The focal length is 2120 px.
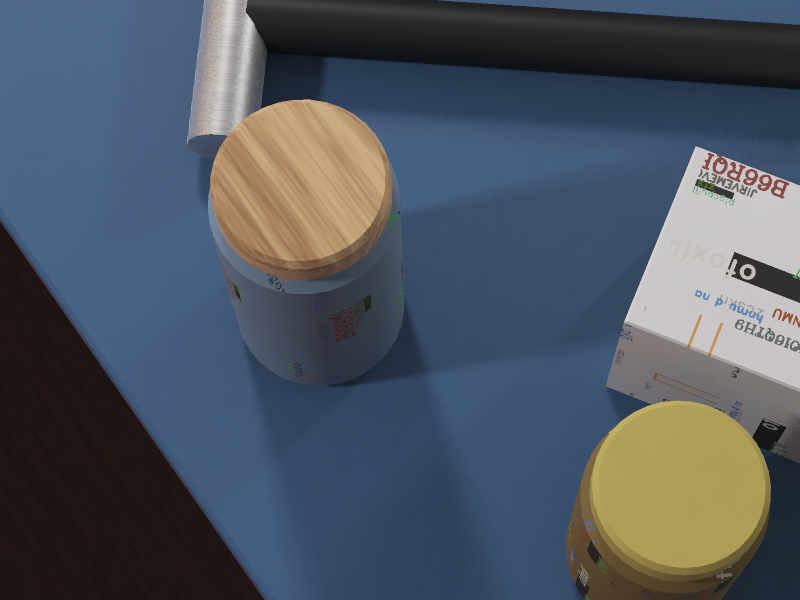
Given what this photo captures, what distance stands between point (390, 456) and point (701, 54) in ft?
0.642

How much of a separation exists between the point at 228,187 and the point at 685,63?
221mm

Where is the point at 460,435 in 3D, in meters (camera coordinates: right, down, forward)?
(0.023, 0.051, 0.795)

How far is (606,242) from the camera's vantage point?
81.8 cm

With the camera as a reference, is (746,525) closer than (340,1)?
Yes

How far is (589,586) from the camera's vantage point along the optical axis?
0.745m

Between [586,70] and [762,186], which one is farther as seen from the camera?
[586,70]

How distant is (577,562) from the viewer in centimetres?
74.3

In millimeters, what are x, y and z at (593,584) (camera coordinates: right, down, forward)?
(67, 99, 736)

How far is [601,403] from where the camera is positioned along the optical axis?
79.8 cm

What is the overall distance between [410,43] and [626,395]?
16.0 cm

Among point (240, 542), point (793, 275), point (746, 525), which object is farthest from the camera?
point (240, 542)

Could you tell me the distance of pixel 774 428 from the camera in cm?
76.3

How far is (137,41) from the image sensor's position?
0.847 metres

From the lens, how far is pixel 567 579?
0.777 m

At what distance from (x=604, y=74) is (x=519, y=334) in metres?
0.109

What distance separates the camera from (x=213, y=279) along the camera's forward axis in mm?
815
